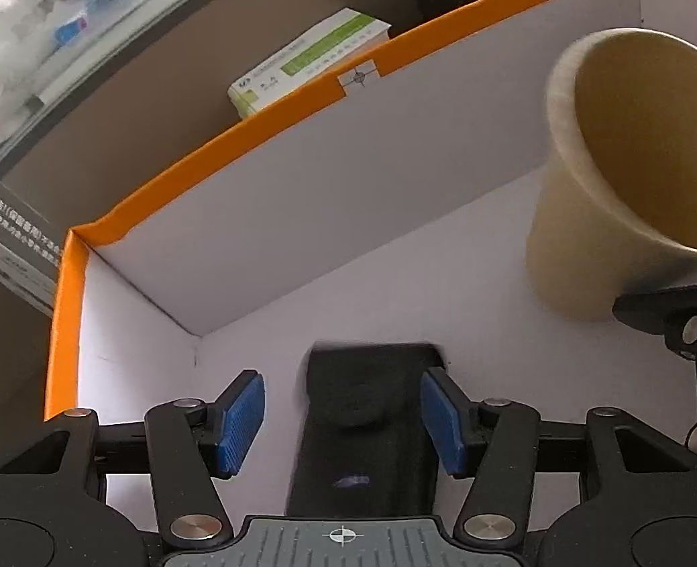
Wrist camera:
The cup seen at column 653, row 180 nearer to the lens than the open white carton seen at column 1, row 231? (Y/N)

Y

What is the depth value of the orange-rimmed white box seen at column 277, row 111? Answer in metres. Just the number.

0.179

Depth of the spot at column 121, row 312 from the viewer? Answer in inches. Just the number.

8.3

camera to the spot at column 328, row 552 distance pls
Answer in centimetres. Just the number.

5.4

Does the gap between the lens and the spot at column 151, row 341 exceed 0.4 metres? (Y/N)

N

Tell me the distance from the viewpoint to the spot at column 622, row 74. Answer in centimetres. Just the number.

12.3

